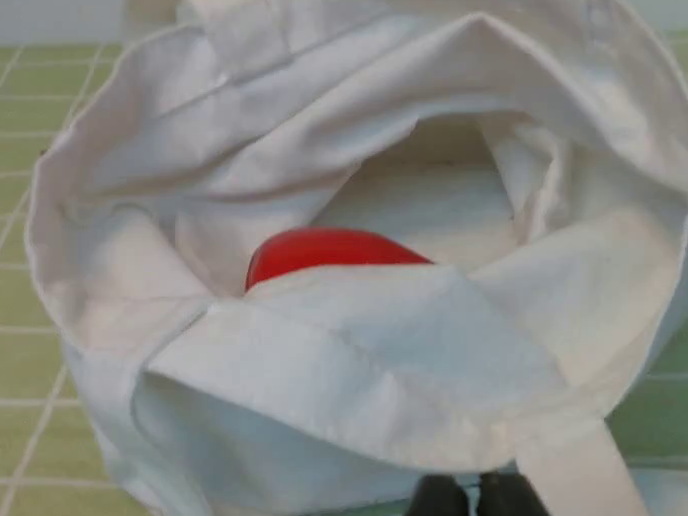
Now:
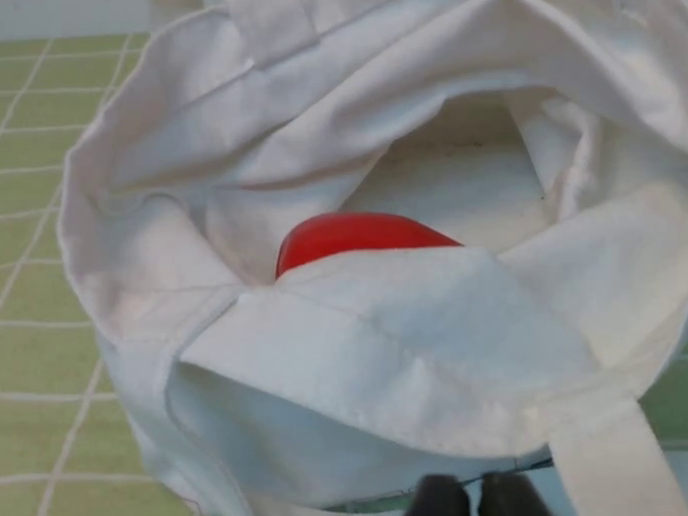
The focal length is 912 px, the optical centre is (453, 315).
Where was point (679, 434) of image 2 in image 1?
[644, 452]
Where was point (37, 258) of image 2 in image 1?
[2, 263]
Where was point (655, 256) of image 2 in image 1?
[624, 276]
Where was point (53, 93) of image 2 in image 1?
[23, 98]
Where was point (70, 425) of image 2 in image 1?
[32, 430]
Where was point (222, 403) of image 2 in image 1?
[191, 408]
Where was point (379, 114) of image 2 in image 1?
[355, 129]
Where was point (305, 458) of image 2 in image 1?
[273, 467]
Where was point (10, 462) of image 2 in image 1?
out of view
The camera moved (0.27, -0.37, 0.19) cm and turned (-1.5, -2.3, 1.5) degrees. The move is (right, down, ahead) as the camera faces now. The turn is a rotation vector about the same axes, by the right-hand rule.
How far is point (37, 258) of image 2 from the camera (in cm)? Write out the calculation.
Match in image 1: (2, 263)
Lens distortion: small
Without the rotation = (2, 263) rotated by (1.5, 2.3, -1.5) degrees = (45, 251)
Parallax in x = 45 - 37 = 8 px, too small to triangulate
Estimated depth: about 38.2 cm
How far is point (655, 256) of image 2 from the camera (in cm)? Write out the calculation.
Match in image 1: (624, 276)
Lens distortion: small
Without the rotation = (624, 276) rotated by (1.5, 2.3, -1.5) degrees = (661, 247)
Parallax in y = 247 - 256 = -9 px, too small to triangulate
Estimated depth: about 30.5 cm
